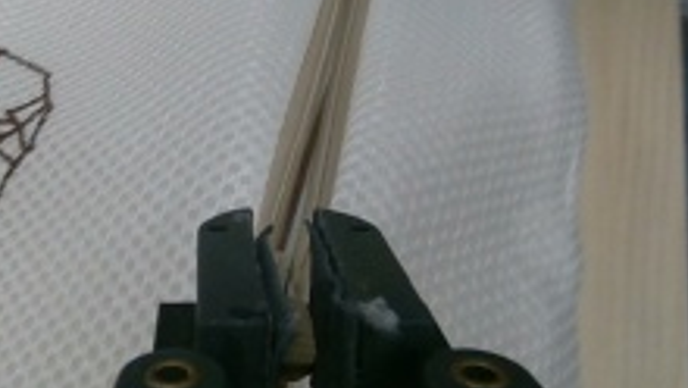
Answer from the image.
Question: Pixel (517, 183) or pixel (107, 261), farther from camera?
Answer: pixel (517, 183)

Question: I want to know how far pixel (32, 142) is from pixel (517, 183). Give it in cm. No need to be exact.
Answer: 13 centimeters

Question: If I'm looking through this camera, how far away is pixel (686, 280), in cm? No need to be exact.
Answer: 19 centimeters

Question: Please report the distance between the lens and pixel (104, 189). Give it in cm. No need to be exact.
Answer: 17 centimeters

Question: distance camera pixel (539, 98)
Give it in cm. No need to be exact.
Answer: 21 centimeters

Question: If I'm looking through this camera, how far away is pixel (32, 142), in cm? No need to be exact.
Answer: 17 centimeters

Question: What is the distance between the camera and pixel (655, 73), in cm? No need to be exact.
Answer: 23 centimeters

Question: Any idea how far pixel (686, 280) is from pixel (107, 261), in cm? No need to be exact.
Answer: 15 centimeters

